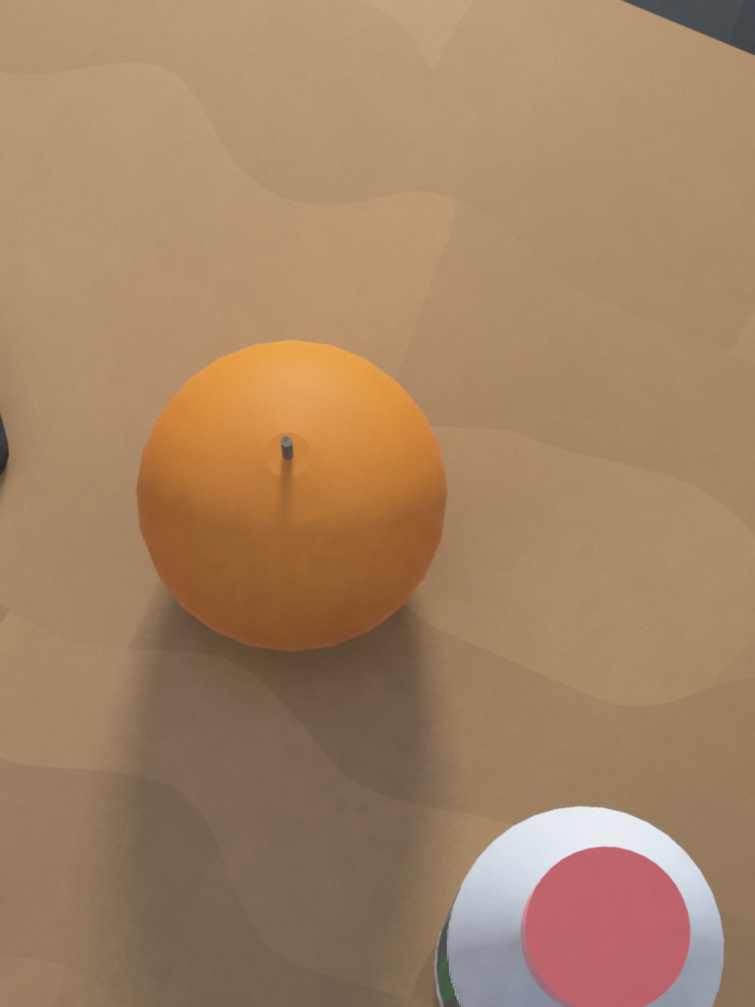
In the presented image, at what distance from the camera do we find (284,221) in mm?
562

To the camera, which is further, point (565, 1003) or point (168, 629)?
point (168, 629)

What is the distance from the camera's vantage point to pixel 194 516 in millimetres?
478

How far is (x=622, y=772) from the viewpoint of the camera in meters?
0.524

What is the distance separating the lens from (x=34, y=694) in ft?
1.732

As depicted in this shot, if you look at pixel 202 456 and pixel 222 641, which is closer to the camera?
pixel 202 456

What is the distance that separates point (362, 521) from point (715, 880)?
0.417 ft

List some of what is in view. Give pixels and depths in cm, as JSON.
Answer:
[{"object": "bottle", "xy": [581, 919], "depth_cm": 39.3}]

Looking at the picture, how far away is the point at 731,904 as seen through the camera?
1.693 feet

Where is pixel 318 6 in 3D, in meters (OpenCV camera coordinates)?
(-0.016, -0.133, 0.578)

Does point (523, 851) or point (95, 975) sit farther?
point (95, 975)

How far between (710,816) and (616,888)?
0.132 meters

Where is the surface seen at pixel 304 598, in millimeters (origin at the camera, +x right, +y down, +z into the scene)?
(-16, 21, 480)

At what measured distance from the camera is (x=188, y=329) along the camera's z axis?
553mm

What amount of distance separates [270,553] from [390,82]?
15.9cm

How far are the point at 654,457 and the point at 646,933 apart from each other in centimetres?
17.9

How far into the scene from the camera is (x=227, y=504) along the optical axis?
47.5 centimetres

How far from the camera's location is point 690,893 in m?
0.422
